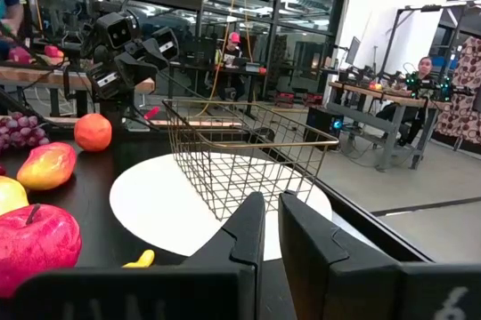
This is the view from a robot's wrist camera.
<question>For alignment with the red-and-yellow oval mango located at x=46, y=170, is a rightward move of the end effector required? Yes or no?</question>
<answer>no</answer>
<question>Before grasping the red apple located at x=26, y=244, what lateral and vertical alignment move is needed? Answer in a sentence.</question>
<answer>Shift 0.201 m to the left and 0.100 m down.</answer>
<question>remaining gripper advance to the red apple located at x=26, y=244? Tell me briefly.</question>
<answer>The red apple located at x=26, y=244: 0.105 m.</answer>
<question>Tell me how much farther the gripper must advance to line up with the red-and-yellow oval mango located at x=46, y=170. Tell me briefly.</question>
<answer>About 0.283 m.</answer>
